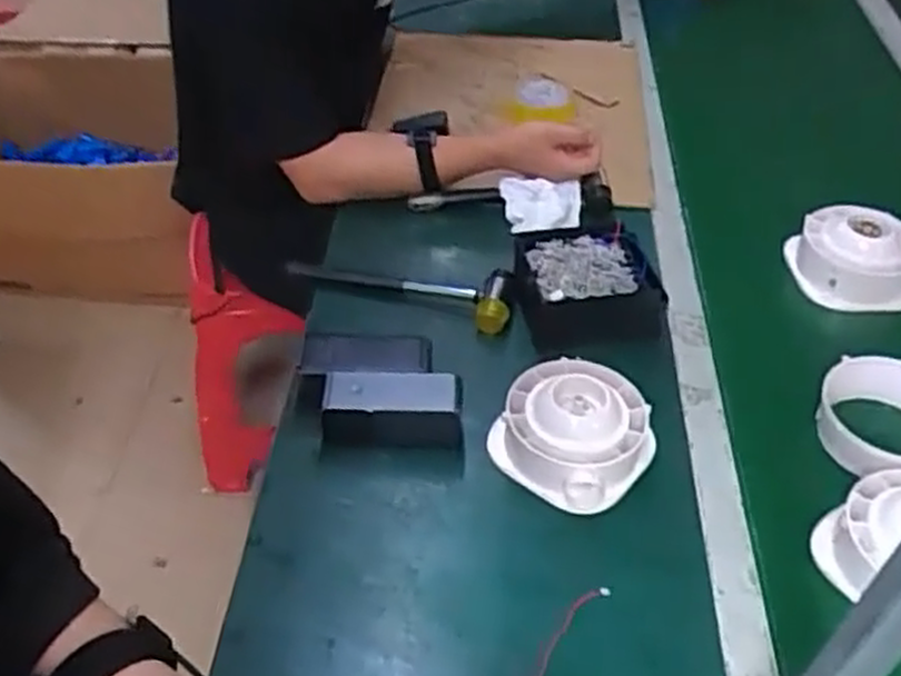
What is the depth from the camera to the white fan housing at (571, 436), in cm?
81.5
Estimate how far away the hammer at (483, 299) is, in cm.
98.1
